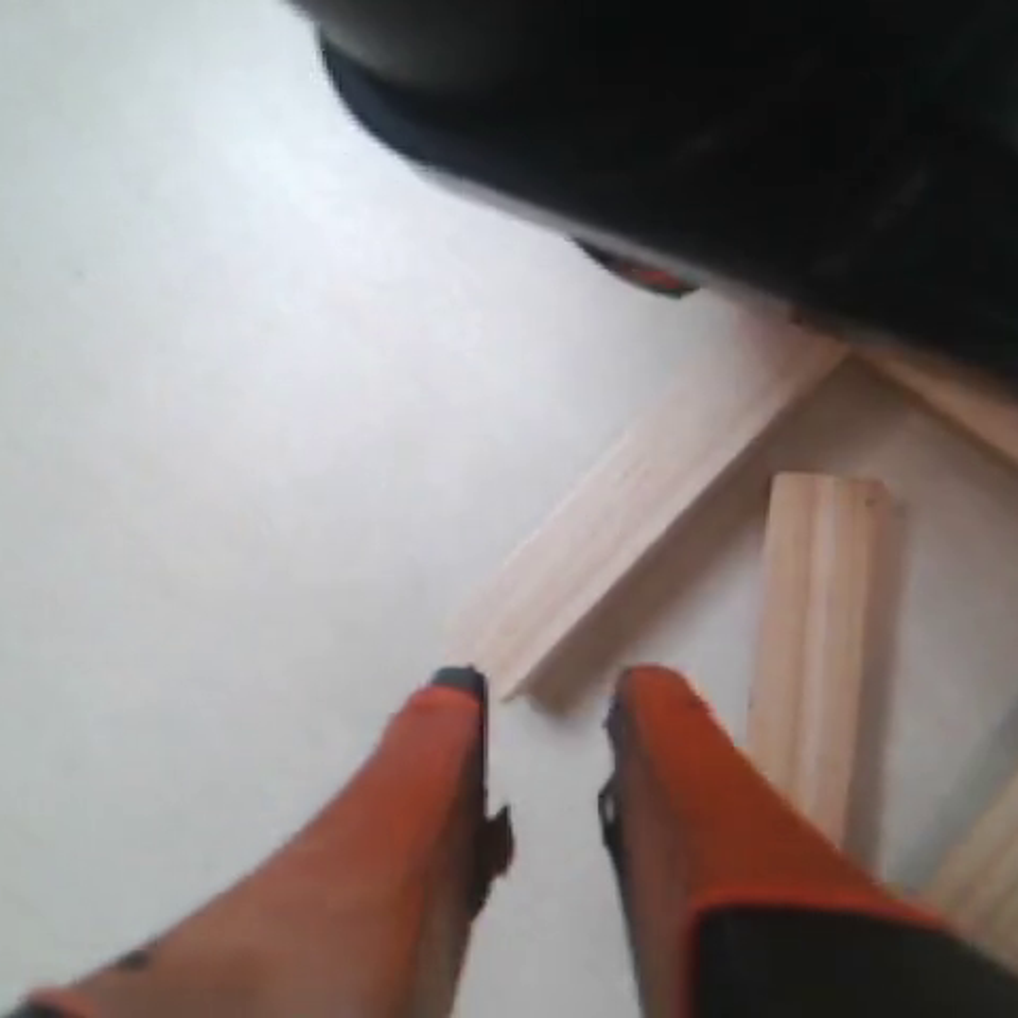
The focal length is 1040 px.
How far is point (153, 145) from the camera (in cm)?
23.6
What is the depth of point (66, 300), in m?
0.234
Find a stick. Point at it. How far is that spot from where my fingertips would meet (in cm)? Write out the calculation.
Where the fingertips would meet: pixel (556, 742), depth ≈ 12.0 cm
Stick: pixel (826, 524), depth ≈ 17.9 cm
Forward = object depth - fingertip depth = 17.9 - 12.0 = 5.9 cm
Right of the fingertips ≈ 4.6 cm
Down from the fingertips ≈ -2.2 cm
Straight-line distance = √(forward² + right² + down²) = √(5.9² + 4.6² + (-2.2)²) = 7.8 cm
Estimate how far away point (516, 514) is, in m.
0.197
